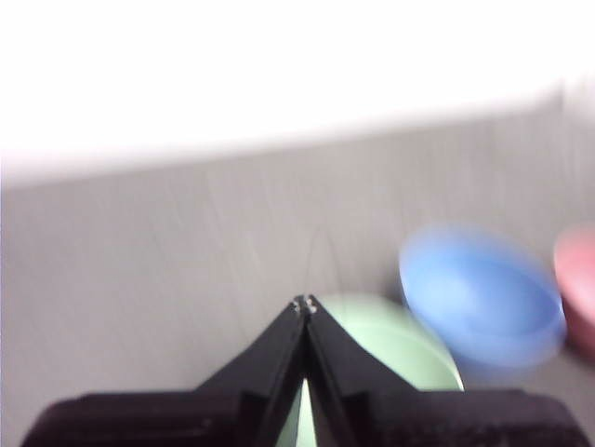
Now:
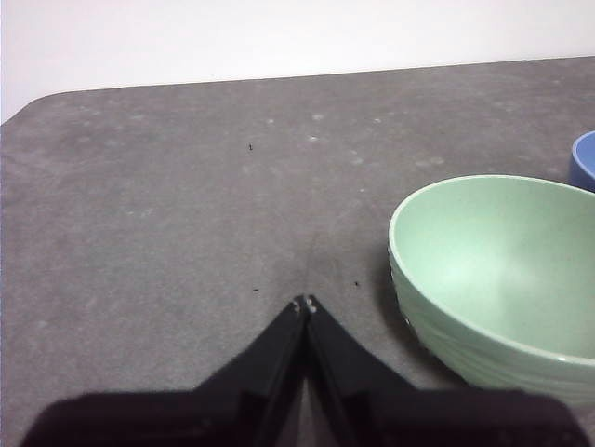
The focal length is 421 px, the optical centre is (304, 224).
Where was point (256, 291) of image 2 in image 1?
hidden
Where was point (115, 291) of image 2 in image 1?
hidden
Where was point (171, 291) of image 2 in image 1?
hidden
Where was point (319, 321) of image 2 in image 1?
on the gripper
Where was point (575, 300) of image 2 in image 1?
hidden
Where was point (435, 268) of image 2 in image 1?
hidden
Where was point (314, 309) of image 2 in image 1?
on the gripper
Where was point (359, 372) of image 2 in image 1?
on the gripper
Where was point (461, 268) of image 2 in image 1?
hidden
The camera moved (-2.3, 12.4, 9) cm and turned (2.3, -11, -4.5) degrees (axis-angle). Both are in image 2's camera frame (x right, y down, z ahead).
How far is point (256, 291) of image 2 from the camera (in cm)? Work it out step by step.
Match in image 1: hidden, so can't triangulate
Depth ≈ 31.4 cm
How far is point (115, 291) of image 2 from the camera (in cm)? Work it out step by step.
Match in image 1: hidden, so can't triangulate
Depth ≈ 31.6 cm
